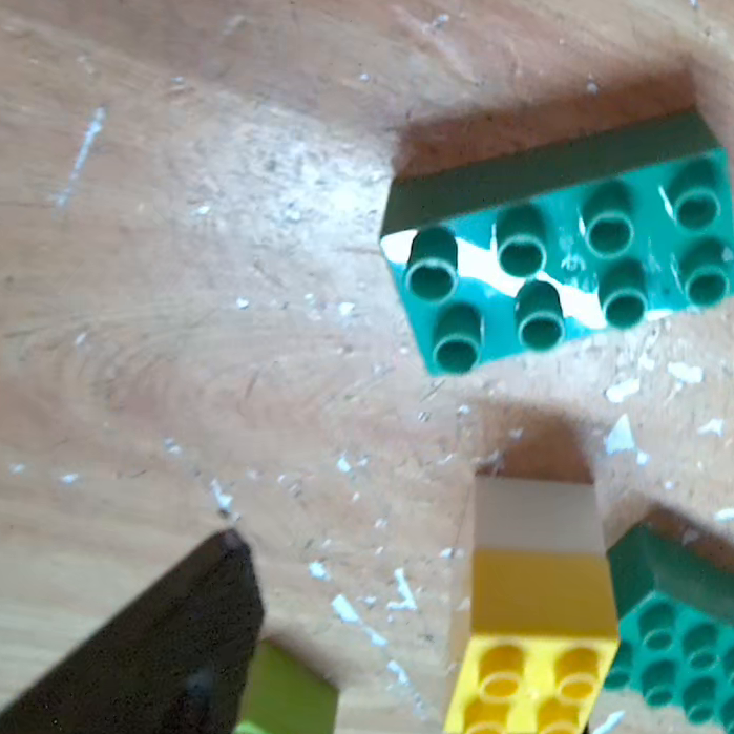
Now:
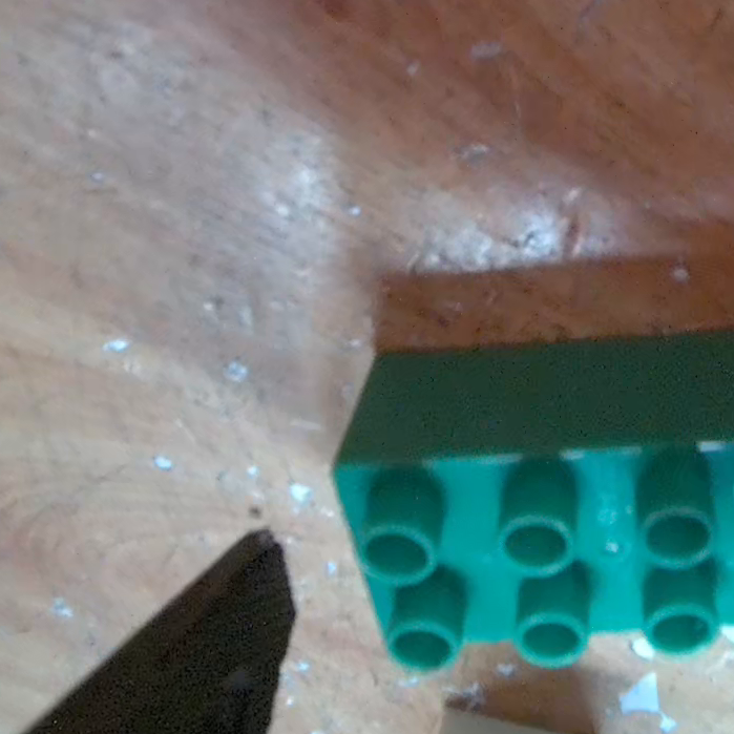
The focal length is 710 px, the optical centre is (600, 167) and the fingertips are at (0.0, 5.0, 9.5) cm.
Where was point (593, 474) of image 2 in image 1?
[552, 212]
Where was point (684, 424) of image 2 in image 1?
[605, 167]
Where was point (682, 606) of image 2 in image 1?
[624, 289]
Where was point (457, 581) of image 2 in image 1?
[472, 309]
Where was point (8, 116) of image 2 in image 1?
[112, 43]
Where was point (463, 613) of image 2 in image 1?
[479, 330]
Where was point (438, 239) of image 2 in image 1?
[423, 89]
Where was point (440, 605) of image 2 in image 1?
[464, 320]
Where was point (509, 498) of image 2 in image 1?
[500, 228]
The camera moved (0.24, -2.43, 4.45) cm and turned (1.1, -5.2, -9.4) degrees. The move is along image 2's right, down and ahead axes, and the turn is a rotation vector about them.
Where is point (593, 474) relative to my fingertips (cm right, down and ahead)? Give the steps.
In image 1: (552, 212)
Lens distortion: small
Corrected for the turn = (552, 212) rotated by (-1.1, 5.2, 9.4) degrees = (608, 222)
Disparity in y = 222 − 474 = -252 px
Pixels from centre = 222 − 167 = 55 px
Depth = (focal length × move down − pixels from centre × move ahead) / disparity = (710 × (-2.43) − 55 × 4.45) / (-252) = (-1725.3 − 244.75) / (-252) = -1970.05 / (-252) = 7.8 cm
Right of the camera ≈ -0.1 cm
Down from the camera ≈ 3.2 cm
Offset = (right, down, depth) − fingertips = (-0.1, 3.2, 7.8) − (0.0, 5.0, 9.5) = (-0.1, -1.8, -1.7) cm
Would closing now pinch that exact spot? no
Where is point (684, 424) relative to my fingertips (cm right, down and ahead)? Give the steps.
In image 1: (605, 167)
Lens distortion: small
Corrected for the turn = (605, 167) rotated by (-1.1, 5.2, 9.4) degrees = (668, 187)
Disparity in y = 187 − 424 = -237 px
Pixels from centre = 187 − 167 = 20 px
Depth = (focal length × move down − pixels from centre × move ahead) / disparity = (710 × (-2.43) − 20 × 4.45) / (-237) = (-1725.3 − 89) / (-237) = -1814.3 / (-237) = 7.7 cm
Right of the camera ≈ 0.9 cm
Down from the camera ≈ 2.6 cm
Offset = (right, down, depth) − fingertips = (0.9, 2.6, 7.7) − (0.0, 5.0, 9.5) = (0.9, -2.4, -1.8) cm
Would closing now pinch that exact spot? no
